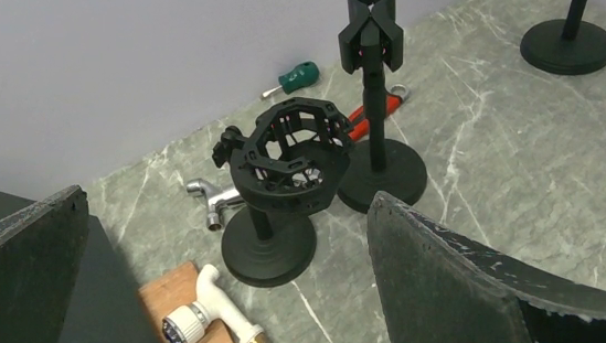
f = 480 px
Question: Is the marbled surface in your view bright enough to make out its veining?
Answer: Yes, the lighting is clear enough to see the pale veins in the surface.

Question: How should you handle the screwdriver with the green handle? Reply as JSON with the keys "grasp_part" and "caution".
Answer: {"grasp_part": "handle", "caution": "keep the metal tip pointed away from people"}

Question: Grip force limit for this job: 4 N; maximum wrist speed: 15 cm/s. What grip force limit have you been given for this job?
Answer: 4 N

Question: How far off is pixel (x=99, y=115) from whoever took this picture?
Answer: Approximately 0.609 meters

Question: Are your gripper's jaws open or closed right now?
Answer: Open

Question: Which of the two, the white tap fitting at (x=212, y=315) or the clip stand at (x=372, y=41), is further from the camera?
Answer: The white tap fitting

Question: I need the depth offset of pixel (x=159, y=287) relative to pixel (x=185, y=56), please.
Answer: Approximately -0.093 meters

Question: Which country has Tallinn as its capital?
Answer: Estonia

